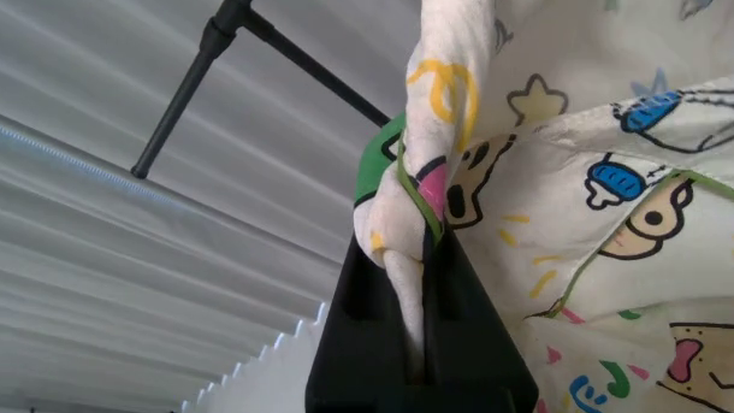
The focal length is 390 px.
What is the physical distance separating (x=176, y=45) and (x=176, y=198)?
593mm

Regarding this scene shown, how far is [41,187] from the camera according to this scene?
4.513 feet

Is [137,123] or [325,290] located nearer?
[137,123]

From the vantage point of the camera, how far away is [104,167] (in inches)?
52.52

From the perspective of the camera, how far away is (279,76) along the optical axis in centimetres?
116.8

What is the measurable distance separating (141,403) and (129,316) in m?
1.405

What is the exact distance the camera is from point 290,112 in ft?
4.159

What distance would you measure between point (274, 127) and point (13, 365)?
244.0cm

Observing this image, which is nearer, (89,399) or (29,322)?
(29,322)

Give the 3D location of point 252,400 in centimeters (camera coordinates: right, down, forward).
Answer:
(-70.0, 118.6, 235.6)

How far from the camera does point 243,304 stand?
2045mm

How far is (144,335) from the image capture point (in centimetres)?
220.1

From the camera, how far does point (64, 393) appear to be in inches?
105.44

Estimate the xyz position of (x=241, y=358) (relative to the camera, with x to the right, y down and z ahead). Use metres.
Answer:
(-0.818, 0.991, 2.522)

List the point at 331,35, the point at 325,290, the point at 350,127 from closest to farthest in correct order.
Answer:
1. the point at 331,35
2. the point at 350,127
3. the point at 325,290

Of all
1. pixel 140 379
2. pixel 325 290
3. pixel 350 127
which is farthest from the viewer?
pixel 140 379

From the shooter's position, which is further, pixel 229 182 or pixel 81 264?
pixel 81 264

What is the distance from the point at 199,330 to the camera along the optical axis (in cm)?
221.0

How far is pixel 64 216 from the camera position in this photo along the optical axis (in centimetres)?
149.2

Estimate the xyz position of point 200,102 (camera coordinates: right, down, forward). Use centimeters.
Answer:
(-50.5, -31.4, 117.7)

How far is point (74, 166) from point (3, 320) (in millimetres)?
1296

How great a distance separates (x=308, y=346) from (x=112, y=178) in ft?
4.183

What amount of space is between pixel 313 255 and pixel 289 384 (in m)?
0.847
